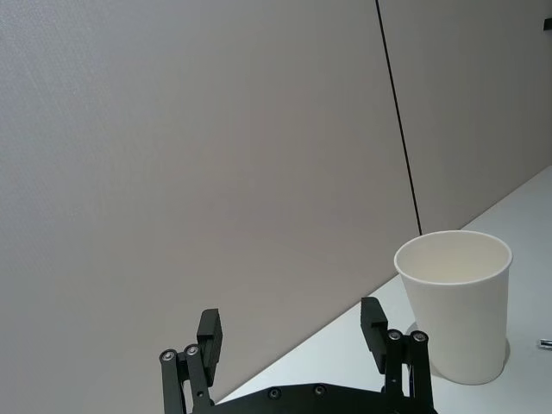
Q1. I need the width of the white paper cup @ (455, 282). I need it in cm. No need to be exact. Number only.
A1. 7

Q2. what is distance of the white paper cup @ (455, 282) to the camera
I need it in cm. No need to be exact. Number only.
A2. 31

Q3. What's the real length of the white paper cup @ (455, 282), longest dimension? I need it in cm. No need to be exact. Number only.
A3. 13

